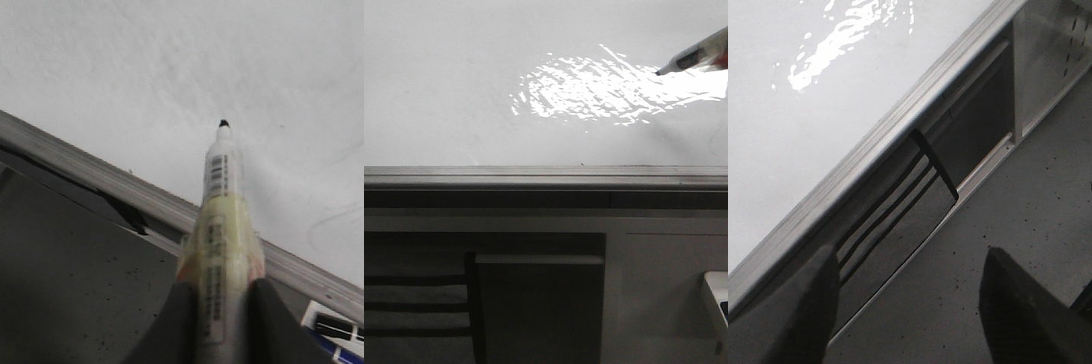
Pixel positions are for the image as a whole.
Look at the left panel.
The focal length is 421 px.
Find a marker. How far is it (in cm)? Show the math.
Location: (222, 207)
Edge pixels: (178, 267), (264, 267)
Apparent size = 264 - 178 = 86 px
True size ≈ 2.6 cm
Depth = focal length · true size / apparent size = 421 · 2.6 / 86 = 12.7 cm
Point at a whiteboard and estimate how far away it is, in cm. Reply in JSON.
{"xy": [111, 70], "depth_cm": 24.6}
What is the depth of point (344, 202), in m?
0.217
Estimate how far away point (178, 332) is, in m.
0.086
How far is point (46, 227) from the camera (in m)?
1.179
